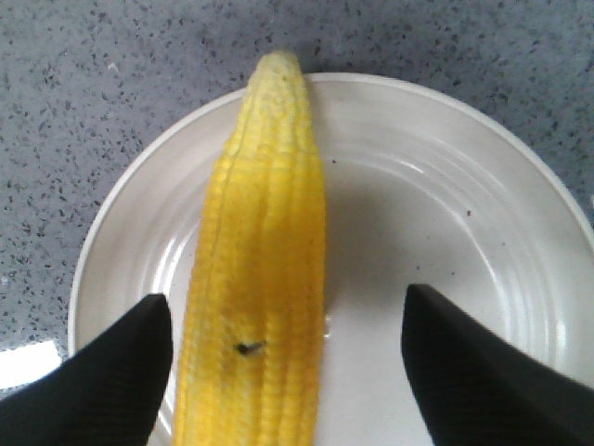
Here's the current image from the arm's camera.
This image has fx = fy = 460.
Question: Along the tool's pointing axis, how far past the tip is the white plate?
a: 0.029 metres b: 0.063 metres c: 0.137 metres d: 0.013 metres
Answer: b

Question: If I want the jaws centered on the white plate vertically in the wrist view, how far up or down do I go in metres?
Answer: Up: 0.008 metres.

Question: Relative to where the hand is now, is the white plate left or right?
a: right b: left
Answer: a

